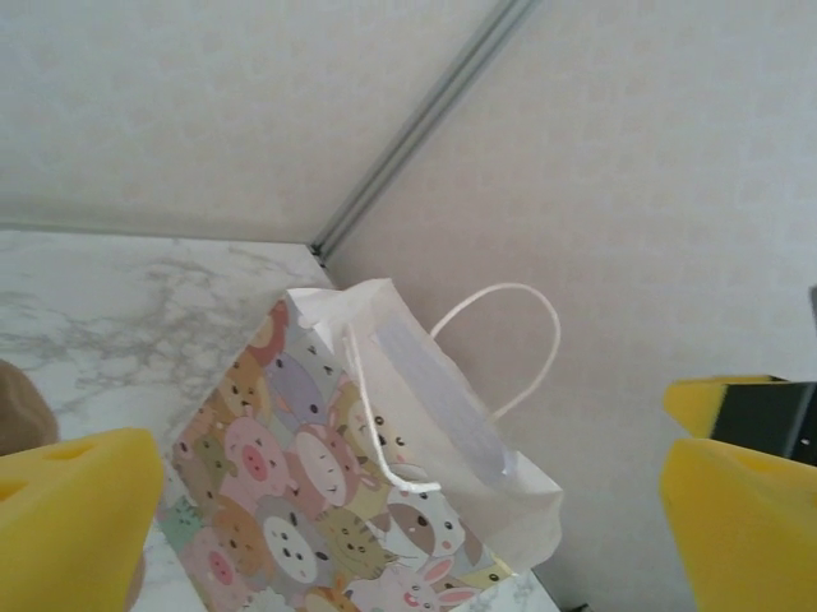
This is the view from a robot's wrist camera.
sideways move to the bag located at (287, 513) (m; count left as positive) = 0.082
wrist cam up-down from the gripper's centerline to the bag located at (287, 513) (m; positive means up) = -0.209
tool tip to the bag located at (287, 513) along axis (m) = 0.147
